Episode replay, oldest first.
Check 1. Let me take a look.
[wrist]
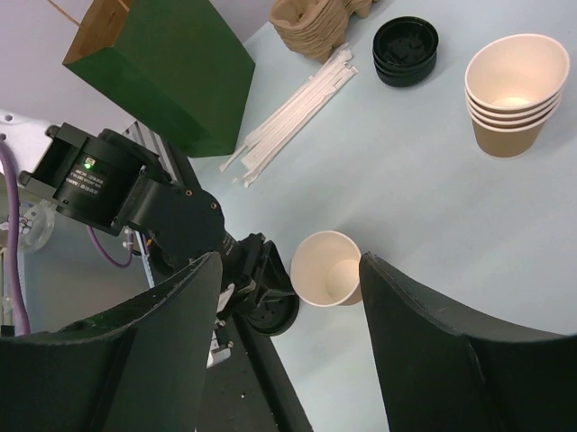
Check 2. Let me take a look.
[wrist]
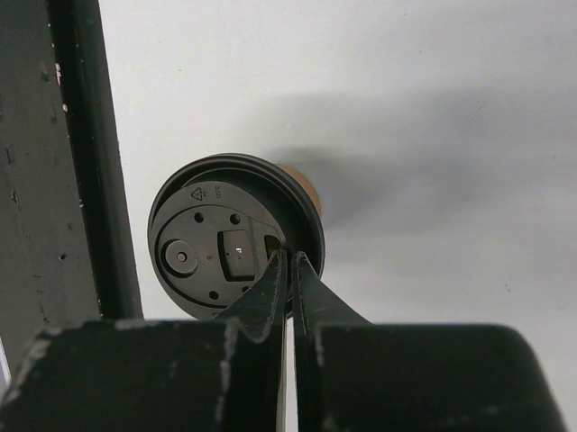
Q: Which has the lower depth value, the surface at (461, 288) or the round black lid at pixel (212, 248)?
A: round black lid at pixel (212, 248)
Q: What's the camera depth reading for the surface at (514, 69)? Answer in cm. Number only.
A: 20.7
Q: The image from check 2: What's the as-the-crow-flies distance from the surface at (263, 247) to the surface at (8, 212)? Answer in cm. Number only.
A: 28.0
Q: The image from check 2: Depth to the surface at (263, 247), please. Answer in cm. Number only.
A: 15.6
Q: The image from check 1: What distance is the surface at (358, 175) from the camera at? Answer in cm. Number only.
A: 52.6
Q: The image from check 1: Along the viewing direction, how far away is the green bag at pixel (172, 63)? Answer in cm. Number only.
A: 51.5
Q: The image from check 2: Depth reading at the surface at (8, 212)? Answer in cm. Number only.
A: 30.5
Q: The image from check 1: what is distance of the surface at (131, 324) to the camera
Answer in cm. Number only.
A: 7.5
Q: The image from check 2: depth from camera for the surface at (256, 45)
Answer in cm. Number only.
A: 23.4
